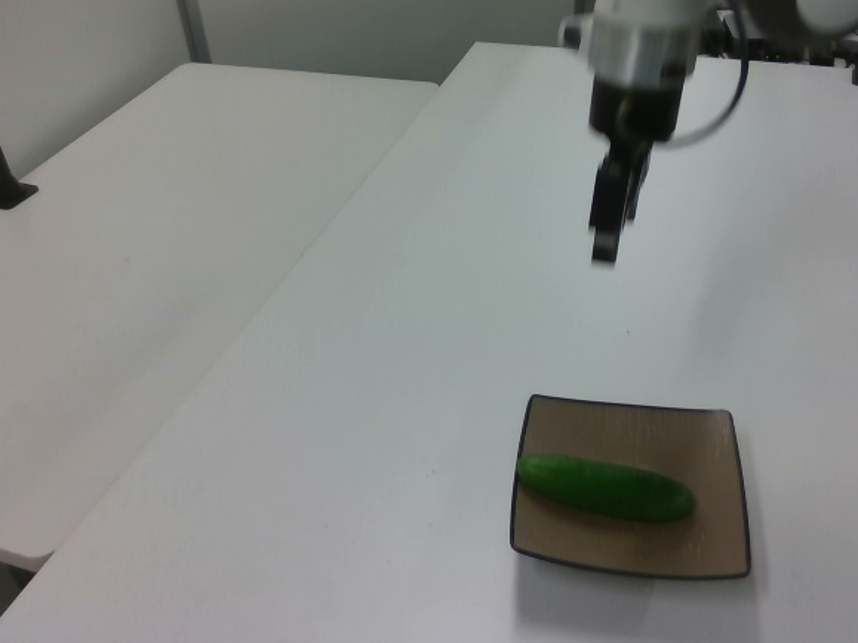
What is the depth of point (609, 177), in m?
0.75
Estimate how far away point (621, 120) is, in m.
0.75
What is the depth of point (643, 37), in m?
0.71
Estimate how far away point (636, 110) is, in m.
0.74
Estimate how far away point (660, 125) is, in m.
0.76
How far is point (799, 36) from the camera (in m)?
0.64
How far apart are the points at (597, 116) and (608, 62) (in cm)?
5.2
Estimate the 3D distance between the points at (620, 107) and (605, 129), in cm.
2.5
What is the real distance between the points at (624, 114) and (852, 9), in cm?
18.9
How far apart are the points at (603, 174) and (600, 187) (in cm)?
1.1
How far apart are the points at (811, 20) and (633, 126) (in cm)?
16.9
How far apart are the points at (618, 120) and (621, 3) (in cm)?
9.7
